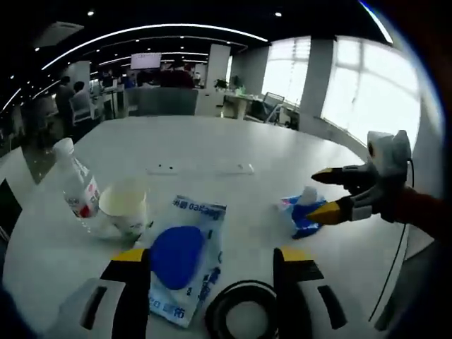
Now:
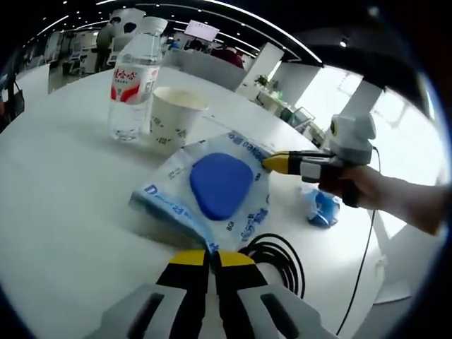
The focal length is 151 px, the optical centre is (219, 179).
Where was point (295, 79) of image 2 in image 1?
[251, 67]
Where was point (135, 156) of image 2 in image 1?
[116, 249]
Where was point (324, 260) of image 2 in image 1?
hidden
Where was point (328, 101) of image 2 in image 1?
[289, 75]
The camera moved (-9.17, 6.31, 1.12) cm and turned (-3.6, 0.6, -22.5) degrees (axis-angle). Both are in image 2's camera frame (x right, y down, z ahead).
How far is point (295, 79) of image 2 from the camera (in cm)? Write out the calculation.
Same point in image 1: (251, 67)
Lens distortion: too large to triangulate
Depth ~ 335.0 cm
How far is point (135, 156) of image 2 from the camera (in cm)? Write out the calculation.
Same point in image 1: (116, 249)
Lens distortion: too large to triangulate
Depth ~ 18.4 cm
